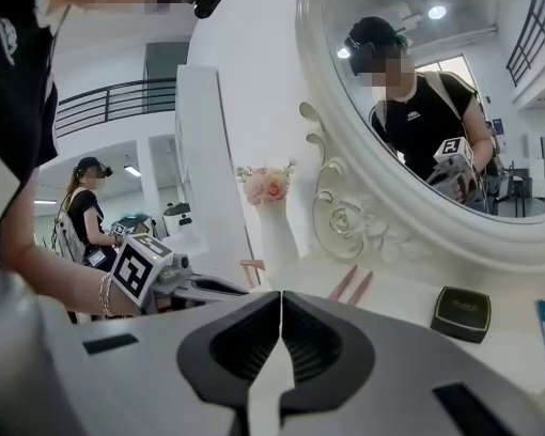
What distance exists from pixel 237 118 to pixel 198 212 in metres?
0.529

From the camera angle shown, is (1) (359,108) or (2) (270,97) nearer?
(1) (359,108)

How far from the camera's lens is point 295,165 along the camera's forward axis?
351 millimetres

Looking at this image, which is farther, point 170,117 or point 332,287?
point 170,117

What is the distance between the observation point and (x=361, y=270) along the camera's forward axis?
9.86 inches

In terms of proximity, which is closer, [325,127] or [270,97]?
[325,127]

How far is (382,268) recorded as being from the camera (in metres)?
0.226

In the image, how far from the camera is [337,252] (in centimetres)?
30.2

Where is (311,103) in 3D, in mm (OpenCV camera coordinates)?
(65, -201, 241)

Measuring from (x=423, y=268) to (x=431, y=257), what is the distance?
0.022 meters

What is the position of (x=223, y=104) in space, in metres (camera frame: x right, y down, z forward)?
(-0.292, -0.657, 0.809)

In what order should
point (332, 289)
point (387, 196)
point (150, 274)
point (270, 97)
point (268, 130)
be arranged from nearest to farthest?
1. point (150, 274)
2. point (387, 196)
3. point (332, 289)
4. point (270, 97)
5. point (268, 130)

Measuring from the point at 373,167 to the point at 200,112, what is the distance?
3.236 ft

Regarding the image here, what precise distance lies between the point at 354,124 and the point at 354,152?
4.1 centimetres

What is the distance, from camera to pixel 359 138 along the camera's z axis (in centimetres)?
19.5

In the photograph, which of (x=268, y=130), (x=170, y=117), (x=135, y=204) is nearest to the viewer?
(x=268, y=130)

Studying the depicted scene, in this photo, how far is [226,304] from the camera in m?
0.086

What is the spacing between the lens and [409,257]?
0.607 feet

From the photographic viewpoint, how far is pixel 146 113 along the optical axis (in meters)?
2.141

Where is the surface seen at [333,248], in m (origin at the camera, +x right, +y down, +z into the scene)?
(0.122, 0.062, 0.306)

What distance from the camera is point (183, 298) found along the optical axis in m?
0.184

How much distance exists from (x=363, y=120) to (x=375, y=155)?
6.7 centimetres

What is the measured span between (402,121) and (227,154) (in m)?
0.899
